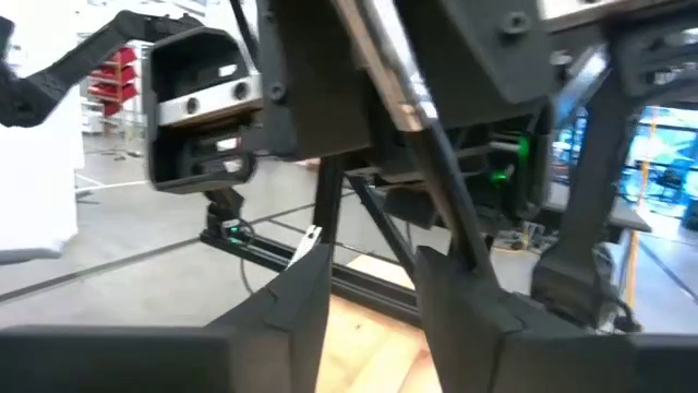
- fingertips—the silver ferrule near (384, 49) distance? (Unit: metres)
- About 0.066 metres straight-line.
